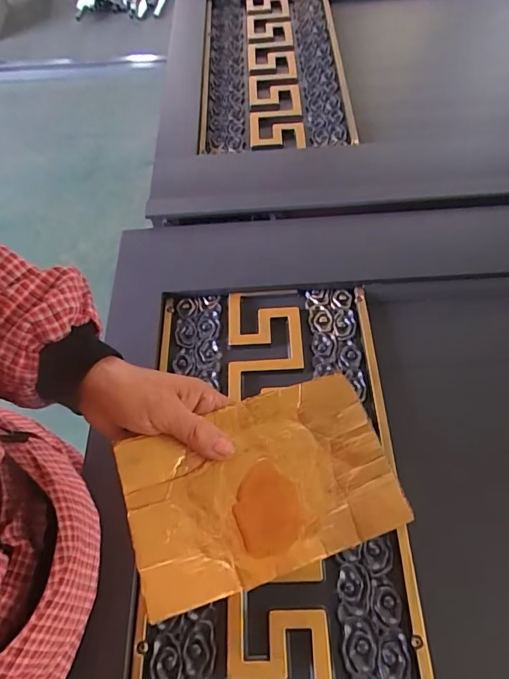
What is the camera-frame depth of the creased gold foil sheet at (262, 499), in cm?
29.5
